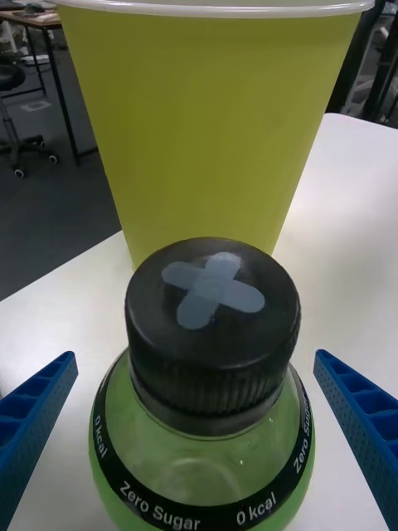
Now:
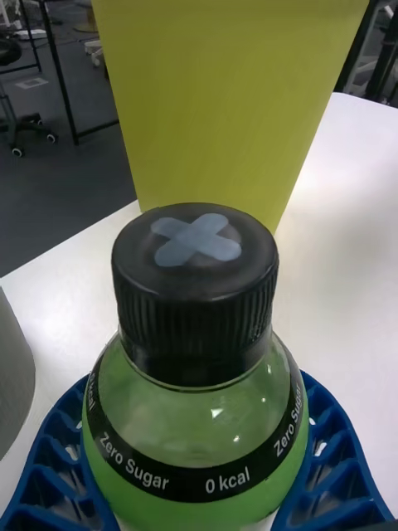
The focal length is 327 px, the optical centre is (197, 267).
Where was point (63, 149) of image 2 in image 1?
[64, 169]
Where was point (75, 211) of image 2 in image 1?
[75, 231]
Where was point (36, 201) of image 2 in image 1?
[37, 221]
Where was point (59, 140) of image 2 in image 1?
[61, 161]
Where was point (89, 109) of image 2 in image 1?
[90, 130]
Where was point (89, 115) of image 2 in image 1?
[90, 136]
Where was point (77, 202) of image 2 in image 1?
[77, 222]
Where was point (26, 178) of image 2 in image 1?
[28, 199]
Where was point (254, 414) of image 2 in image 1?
moved
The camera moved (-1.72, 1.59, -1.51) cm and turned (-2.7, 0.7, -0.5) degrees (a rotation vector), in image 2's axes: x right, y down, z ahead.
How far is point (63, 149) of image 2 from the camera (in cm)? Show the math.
In image 1: (64, 169)
Lens distortion: small
Without the rotation = (64, 169) rotated by (2.7, -0.7, 0.5) degrees = (58, 150)
Disparity in x = 58 - 63 = -5 px, too small to triangulate
Depth by eye ≈ 193.0 cm
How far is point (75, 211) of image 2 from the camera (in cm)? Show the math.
In image 1: (75, 231)
Lens distortion: small
Without the rotation = (75, 231) rotated by (2.7, -0.7, 0.5) degrees = (70, 214)
Disparity in x = 70 - 75 = -5 px, too small to triangulate
Depth by eye ≈ 155.7 cm
